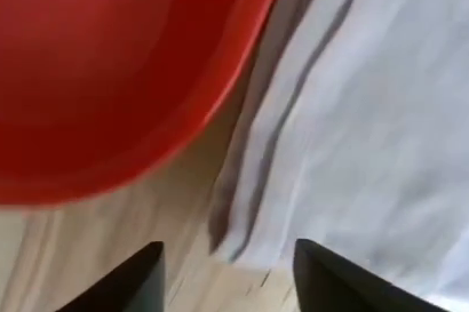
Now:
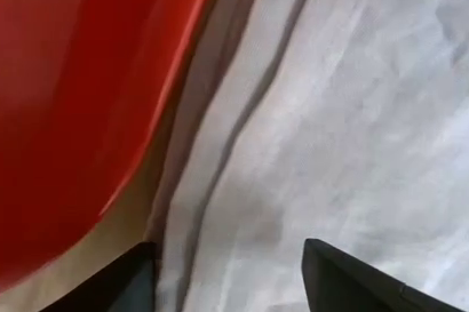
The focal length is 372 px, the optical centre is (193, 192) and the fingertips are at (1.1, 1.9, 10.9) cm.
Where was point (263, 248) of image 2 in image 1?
[325, 175]
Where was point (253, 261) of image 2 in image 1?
[316, 186]
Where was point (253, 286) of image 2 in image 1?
[315, 210]
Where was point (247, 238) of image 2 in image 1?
[312, 165]
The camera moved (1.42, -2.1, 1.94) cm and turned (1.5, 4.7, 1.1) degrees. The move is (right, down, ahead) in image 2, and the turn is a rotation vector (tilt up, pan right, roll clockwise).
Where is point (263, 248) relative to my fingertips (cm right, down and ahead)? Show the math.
Same point in image 1: (325, 175)
Lens distortion: small
Corrected for the turn = (325, 175) rotated by (-1.5, -4.7, -1.1) degrees = (291, 183)
Parallax in y = 183 − 248 = -65 px
Pixels from centre = 183 − 192 = -9 px
Depth = (focal length × move down − pixels from centre × move ahead) ÷ parallax = (372 × (-2.1) − (-9) × 1.94) ÷ (-65) = (-781.2 − (-17.46)) ÷ (-65) = -763.74 ÷ (-65) = 11.7 cm
Right of the camera = (x − centre x) × depth ÷ focal length = (263 − 193) × 11.7 ÷ 372 = 2.2 cm
Down from the camera = (y − centre y) × depth ÷ focal length = (248 − 192) × 11.7 ÷ 372 = 1.8 cm
Offset = (right, down, depth) − fingertips = (2.2, 1.8, 11.7) − (1.1, 1.9, 10.9) = (1.1, -0.1, 0.8) cm
Would closing now pinch that exact spot? maybe
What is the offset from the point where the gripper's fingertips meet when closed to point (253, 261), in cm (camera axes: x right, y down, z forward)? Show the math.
Same point in image 1: (316, 186)
Lens distortion: small
Corrected for the turn = (316, 186) rotated by (-1.5, -4.7, -1.1) degrees = (283, 194)
Parallax in y = 194 − 261 = -67 px
Pixels from centre = 194 − 192 = 2 px
Depth = (focal length × move down − pixels from centre × move ahead) ÷ parallax = (372 × (-2.1) − 2 × 1.94) ÷ (-67) = (-781.2 − 3.88) ÷ (-67) = -785.08 ÷ (-67) = 11.7 cm
Right of the camera = (x − centre x) × depth ÷ focal length = (253 − 193) × 11.7 ÷ 372 = 1.9 cm
Down from the camera = (y − centre y) × depth ÷ focal length = (261 − 192) × 11.7 ÷ 372 = 2.2 cm
Offset = (right, down, depth) − fingertips = (1.9, 2.2, 11.7) − (1.1, 1.9, 10.9) = (0.8, 0.3, 0.8) cm
Would closing now pinch that exact spot? maybe
